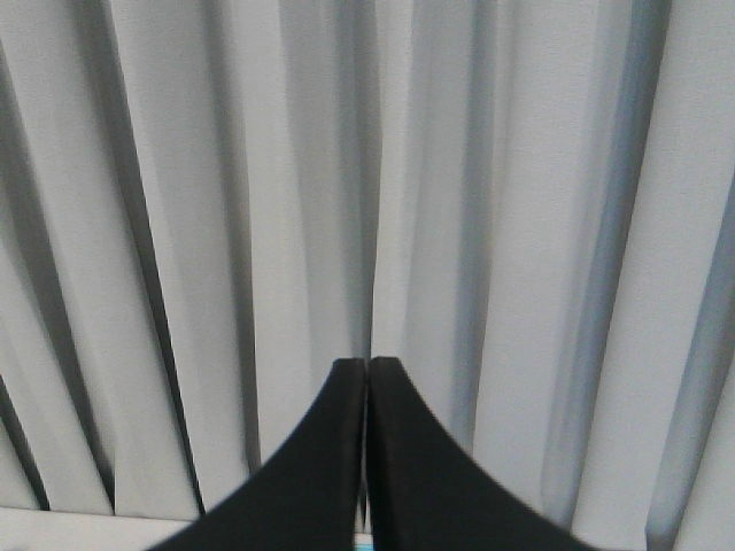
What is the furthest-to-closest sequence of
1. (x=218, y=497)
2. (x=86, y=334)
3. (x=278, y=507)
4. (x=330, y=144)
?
(x=218, y=497) → (x=86, y=334) → (x=330, y=144) → (x=278, y=507)

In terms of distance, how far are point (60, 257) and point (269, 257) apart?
0.217 metres

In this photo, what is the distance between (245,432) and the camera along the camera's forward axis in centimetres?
65.9

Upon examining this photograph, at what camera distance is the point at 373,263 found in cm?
57.0

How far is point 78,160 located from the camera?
1.727 feet

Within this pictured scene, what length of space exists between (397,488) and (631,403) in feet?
1.894

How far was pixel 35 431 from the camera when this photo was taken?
0.671 m

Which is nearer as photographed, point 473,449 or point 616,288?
point 616,288

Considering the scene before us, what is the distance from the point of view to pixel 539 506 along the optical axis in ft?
2.124

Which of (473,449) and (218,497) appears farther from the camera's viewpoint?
(218,497)

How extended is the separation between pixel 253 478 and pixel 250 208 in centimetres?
47.4

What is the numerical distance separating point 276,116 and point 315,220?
0.100 m

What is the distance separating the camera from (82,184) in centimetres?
53.5

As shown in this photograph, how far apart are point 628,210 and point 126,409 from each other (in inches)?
22.21

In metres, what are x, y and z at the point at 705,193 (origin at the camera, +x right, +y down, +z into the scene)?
(0.288, -0.058, 0.481)

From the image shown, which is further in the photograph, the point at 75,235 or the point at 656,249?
the point at 75,235

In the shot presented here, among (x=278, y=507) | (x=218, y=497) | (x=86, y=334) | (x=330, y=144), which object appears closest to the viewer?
(x=278, y=507)

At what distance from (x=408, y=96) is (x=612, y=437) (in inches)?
16.01

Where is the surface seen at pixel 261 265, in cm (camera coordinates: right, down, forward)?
(-10.0, 0.4, 55.0)

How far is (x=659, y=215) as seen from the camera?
19.52 inches

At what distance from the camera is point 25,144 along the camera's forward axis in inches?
21.28

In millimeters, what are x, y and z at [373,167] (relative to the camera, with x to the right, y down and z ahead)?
(9, -89, 526)

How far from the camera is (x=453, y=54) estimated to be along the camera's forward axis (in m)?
0.475
